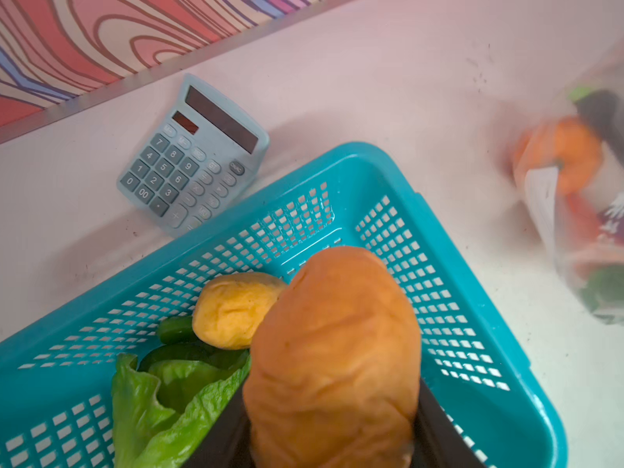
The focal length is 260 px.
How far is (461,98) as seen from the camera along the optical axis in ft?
1.082

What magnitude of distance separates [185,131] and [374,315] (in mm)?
305

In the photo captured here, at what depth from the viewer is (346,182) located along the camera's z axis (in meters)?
0.229

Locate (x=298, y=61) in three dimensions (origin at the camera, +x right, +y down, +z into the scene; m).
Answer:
(-0.017, -0.213, 0.344)

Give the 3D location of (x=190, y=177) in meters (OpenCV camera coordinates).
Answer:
(-0.132, -0.058, 0.295)

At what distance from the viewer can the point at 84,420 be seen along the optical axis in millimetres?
243

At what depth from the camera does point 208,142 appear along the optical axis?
29.6 centimetres

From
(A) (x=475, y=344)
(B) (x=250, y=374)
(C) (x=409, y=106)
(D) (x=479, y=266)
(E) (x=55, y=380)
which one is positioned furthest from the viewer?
(C) (x=409, y=106)

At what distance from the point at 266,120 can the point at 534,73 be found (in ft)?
1.209

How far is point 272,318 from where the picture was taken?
0.079m

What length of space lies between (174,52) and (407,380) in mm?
446

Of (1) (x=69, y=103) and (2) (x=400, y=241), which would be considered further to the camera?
(1) (x=69, y=103)

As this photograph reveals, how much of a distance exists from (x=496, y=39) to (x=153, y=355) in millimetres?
540

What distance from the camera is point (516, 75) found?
33.5 cm

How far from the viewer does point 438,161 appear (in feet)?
1.031

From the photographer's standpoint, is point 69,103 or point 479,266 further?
point 69,103

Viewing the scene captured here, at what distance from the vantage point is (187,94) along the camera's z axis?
0.298m
